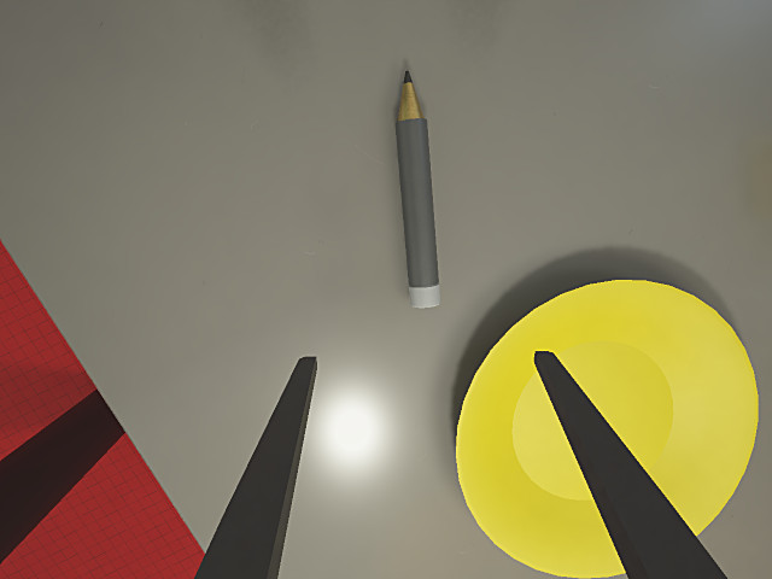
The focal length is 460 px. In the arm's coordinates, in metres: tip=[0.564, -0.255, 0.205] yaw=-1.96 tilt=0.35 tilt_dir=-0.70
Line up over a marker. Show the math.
Marker: pixel (416, 199)
Spot straight below the gripper: (381, 285)
Offset right in the image ≈ 0.020 m
Offset up in the image ≈ 0.049 m
Image right, in the arm's axes = (cos(yaw), sin(yaw)) = (cos(-1.96), sin(-1.96)) = (-0.379, -0.925)
Image up, in the arm's axes = (-sin(yaw), cos(yaw)) = (0.925, -0.379)
Move = offset right * image right + offset up * image up = 0.020 * (-0.379, -0.925) + 0.049 * (0.925, -0.379) = (0.038, -0.037) m
Goal = tip + move = (0.564, -0.255) + (0.038, -0.037) = (0.602, -0.292) m
Length of the move = sqrt(0.038^2 + (-0.037)^2) = 0.053 m
Lined up to begin with (within 0.02 m)? 0.053 >= 0.02, so no
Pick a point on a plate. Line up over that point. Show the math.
Plate: pixel (641, 387)
Spot straight below the gripper: (381, 285)
Offset right in the image ≈ 0.167 m
Offset up in the image ≈ -0.073 m
Image right, in the arm's axes = (cos(yaw), sin(yaw)) = (cos(-1.96), sin(-1.96)) = (-0.379, -0.925)
Image up, in the arm's axes = (-sin(yaw), cos(yaw)) = (0.925, -0.379)
Move = offset right * image right + offset up * image up = 0.167 * (-0.379, -0.925) + (-0.073) * (0.925, -0.379) = (-0.131, -0.127) m
Goal = tip + move = (0.564, -0.255) + (-0.131, -0.127) = (0.433, -0.382) m
Length of the move = sqrt((-0.131)^2 + (-0.127)^2) = 0.182 m
Lined up to begin with (within 0.02 m)? 0.182 >= 0.02, so no
